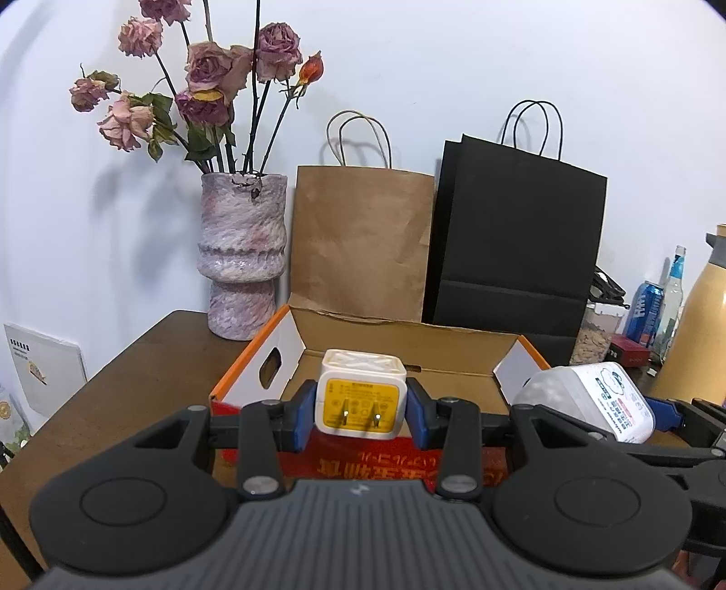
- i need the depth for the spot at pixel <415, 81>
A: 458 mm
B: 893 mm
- A
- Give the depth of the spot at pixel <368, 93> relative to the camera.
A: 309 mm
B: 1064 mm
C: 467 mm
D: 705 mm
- C
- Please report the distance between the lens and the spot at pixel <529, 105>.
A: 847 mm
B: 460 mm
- B
